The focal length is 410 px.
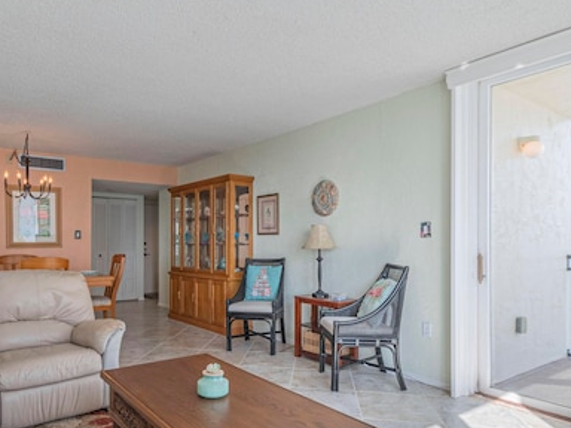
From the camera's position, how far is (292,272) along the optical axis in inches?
188

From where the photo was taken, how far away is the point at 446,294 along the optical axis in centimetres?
337

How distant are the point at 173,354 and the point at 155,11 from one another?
121 inches

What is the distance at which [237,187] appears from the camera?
535 centimetres

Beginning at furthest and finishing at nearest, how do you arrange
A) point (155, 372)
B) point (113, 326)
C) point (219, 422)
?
1. point (113, 326)
2. point (155, 372)
3. point (219, 422)

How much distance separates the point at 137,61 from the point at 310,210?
7.81 ft

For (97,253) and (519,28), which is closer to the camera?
(519,28)

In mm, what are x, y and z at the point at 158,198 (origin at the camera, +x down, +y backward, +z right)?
(-294, -7962, -2560)

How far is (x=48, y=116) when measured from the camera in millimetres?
3949

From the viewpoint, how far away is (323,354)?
360 centimetres

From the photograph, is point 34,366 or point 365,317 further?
point 365,317

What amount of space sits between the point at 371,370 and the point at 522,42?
270cm

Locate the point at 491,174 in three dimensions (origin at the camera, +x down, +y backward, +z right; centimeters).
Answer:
(-28, -339, 153)

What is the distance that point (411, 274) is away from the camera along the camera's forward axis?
142 inches

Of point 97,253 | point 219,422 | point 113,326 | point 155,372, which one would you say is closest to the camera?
point 219,422

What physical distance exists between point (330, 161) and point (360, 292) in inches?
53.8

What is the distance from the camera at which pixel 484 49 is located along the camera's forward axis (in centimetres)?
303

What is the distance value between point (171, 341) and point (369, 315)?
2.47 m

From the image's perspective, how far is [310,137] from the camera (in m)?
4.65

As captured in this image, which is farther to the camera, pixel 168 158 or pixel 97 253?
pixel 97 253

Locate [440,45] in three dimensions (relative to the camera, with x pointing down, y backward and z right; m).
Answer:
(-1.07, -2.90, 0.97)

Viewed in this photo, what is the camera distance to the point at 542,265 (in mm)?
3991

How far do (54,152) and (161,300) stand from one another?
10.3 ft
